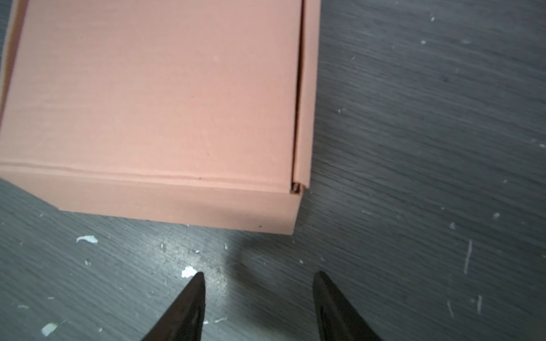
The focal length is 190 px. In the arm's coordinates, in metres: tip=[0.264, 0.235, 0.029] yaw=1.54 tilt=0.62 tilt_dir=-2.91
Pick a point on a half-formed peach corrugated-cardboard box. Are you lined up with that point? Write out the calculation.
Half-formed peach corrugated-cardboard box: at (158, 103)
Where the gripper would land if it went straight down: (264, 268)
Error right in the picture ≈ -0.034 m
Error up in the picture ≈ 0.074 m
Picture right, in the arm's axes = (cos(yaw), sin(yaw)) = (cos(1.54), sin(1.54)) = (0.031, 1.000)
Picture up, in the arm's axes = (-sin(yaw), cos(yaw)) = (-1.000, 0.031)
Move = error right * picture right + error up * picture up = -0.034 * (0.031, 1.000) + 0.074 * (-1.000, 0.031) = (-0.075, -0.032) m
Goal = tip + move = (0.264, 0.235) + (-0.075, -0.032) = (0.189, 0.203) m
Distance to move = sqrt((-0.075)^2 + (-0.032)^2) = 0.082 m
Lined up (within 0.02 m)? 0.082 >= 0.02, so no
